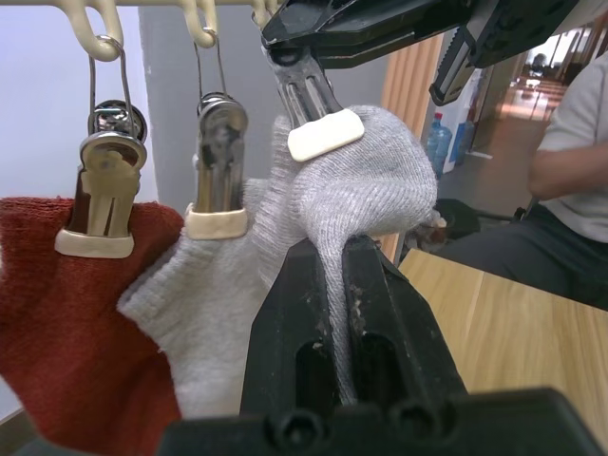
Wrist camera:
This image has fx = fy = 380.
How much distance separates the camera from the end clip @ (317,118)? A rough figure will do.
0.11 m.

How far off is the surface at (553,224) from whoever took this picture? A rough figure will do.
0.90 m.

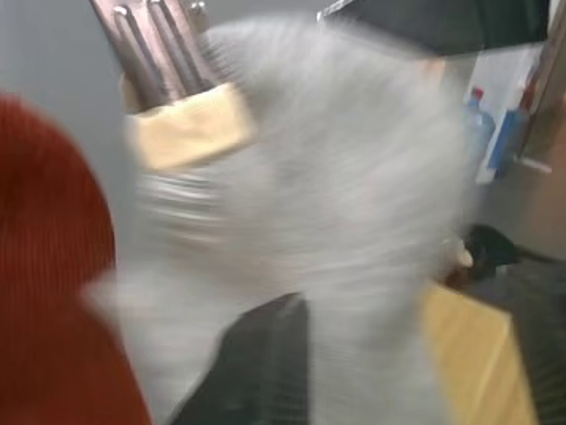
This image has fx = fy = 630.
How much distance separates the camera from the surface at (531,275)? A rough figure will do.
0.09 m.

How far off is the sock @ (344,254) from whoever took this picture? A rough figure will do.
0.12 m.

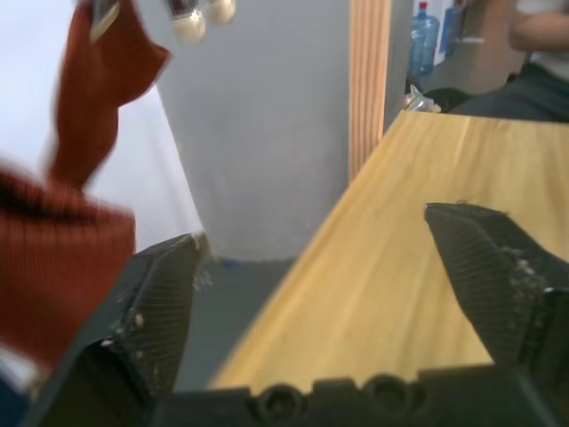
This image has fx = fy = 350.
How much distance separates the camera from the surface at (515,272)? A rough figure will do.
0.07 m.

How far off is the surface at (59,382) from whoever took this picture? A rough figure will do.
0.06 m.

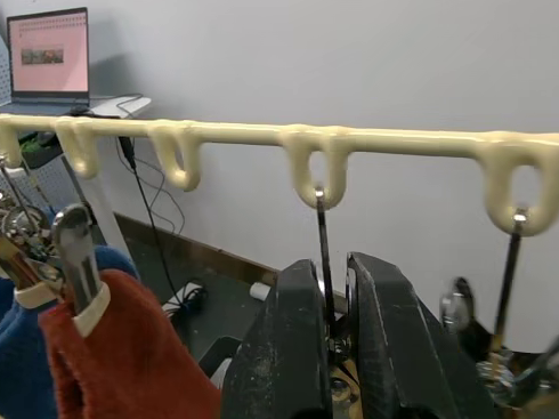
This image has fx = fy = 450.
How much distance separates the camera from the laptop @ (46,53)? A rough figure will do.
1.19 m.

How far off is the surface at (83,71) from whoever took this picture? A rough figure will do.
1.13 m.

